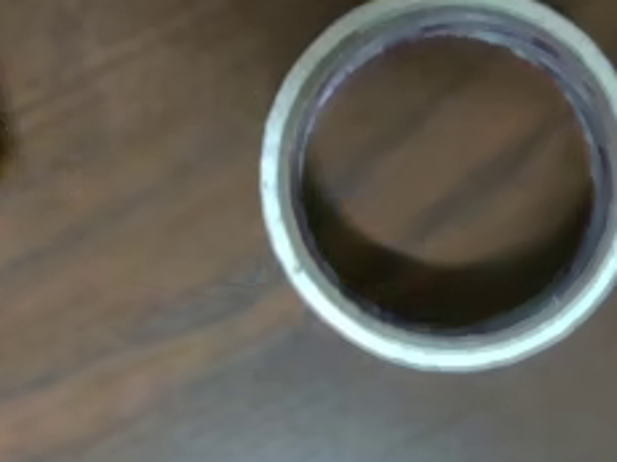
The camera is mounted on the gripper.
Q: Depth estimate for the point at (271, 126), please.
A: 20.2cm
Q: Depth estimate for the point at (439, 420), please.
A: 22.4cm
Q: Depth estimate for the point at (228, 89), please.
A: 22.9cm
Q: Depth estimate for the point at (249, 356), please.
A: 22.9cm
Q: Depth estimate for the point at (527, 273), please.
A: 22.1cm
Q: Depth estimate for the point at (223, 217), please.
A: 22.9cm
